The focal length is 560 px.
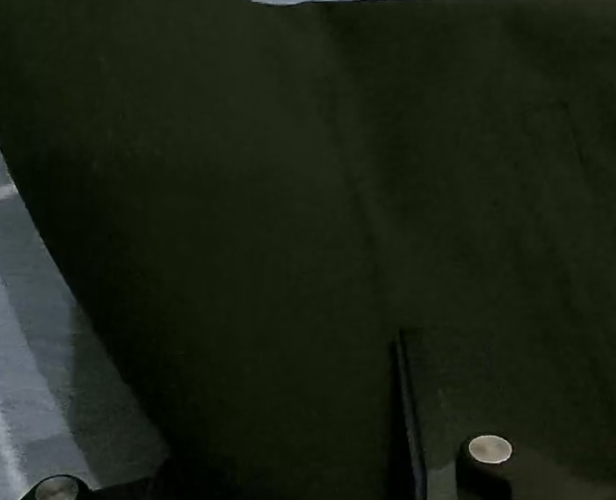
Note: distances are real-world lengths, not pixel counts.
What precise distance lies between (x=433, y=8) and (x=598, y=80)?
70mm

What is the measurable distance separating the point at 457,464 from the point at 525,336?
0.272ft

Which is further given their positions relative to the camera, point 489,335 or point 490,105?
point 490,105

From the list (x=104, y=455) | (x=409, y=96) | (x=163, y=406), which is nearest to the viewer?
(x=163, y=406)

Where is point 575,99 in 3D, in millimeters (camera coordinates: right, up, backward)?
(99, 55, -184)

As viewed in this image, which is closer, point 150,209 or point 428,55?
point 150,209

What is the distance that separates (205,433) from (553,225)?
0.129 m

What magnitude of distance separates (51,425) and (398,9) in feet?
0.595

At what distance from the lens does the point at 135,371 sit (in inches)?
3.98

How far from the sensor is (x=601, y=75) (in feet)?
0.613

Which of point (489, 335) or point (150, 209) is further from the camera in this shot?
point (489, 335)

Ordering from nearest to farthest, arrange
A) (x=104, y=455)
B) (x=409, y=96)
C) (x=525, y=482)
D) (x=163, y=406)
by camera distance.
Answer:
(x=525, y=482) < (x=163, y=406) < (x=104, y=455) < (x=409, y=96)

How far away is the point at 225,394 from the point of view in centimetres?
9.8

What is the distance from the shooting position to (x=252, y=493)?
89 millimetres

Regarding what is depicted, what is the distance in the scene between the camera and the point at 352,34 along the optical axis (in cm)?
18.8

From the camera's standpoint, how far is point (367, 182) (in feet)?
0.525

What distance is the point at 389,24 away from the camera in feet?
0.624

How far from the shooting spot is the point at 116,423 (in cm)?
14.2

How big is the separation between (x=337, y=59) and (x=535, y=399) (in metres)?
0.126

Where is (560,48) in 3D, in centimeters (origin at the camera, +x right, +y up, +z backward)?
(9.7, 7.7, -19.0)

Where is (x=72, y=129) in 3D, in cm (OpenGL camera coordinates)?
(-5.2, 2.5, -11.2)

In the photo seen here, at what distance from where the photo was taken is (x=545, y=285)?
0.527 feet

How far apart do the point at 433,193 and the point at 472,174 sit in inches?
0.65
